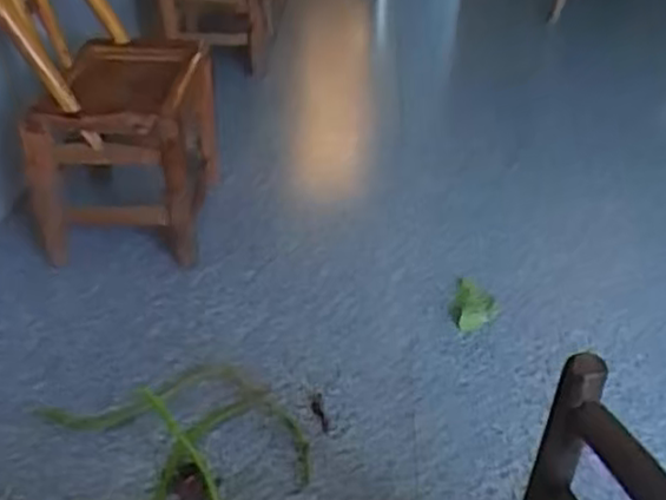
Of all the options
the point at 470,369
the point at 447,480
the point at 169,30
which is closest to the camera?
the point at 447,480

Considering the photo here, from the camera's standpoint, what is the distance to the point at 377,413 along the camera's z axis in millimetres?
1182

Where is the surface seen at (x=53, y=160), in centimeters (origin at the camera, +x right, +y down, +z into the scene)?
(-45.4, -14.4, 130.5)

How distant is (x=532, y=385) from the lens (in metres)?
1.256

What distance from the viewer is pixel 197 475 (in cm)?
103.6

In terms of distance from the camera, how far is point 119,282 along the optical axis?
1.386m

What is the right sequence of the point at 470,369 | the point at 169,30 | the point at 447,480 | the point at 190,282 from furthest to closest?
the point at 169,30, the point at 190,282, the point at 470,369, the point at 447,480

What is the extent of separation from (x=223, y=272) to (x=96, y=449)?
1.431 ft

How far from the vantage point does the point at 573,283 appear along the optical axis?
149.9 centimetres

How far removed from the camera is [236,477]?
3.540ft

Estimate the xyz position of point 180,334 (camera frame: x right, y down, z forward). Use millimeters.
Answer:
(-242, 134, 1301)

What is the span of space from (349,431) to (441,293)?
1.146 feet

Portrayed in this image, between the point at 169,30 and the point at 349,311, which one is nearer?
the point at 349,311

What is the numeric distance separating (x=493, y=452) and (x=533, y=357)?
221 mm

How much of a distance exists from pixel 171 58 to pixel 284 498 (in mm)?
752

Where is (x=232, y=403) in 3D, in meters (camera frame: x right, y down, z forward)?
(-0.144, 0.219, 1.177)

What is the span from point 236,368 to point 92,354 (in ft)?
0.737

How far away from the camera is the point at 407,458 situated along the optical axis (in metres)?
1.119

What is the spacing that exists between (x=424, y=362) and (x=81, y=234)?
2.103ft

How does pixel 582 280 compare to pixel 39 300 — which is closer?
pixel 39 300

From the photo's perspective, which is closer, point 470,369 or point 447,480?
point 447,480

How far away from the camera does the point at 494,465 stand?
1.128m

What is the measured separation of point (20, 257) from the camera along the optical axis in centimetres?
139.0
